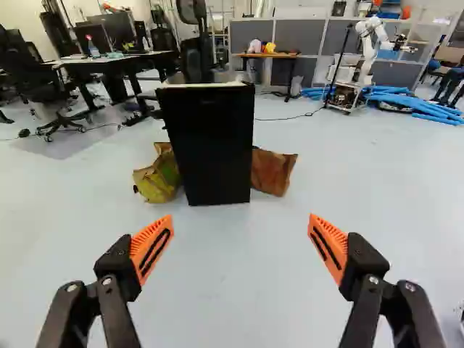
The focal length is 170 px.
1 meter of clearance, enough for the fridge? True or false?
true
What is the depth value of the yellow-green bag at (x=160, y=177)? Answer in a sentence.
Relative to the camera, the yellow-green bag at (x=160, y=177) sits at a depth of 1.29 meters.
In this picture, how far from the camera is the fridge? Answer in a sentence.
The fridge appears at a camera distance of 0.99 meters.
Find the distance between the brown paper bag at (x=273, y=172) and the camera. Answer in a sentence.
The brown paper bag at (x=273, y=172) appears at a camera distance of 1.32 meters.
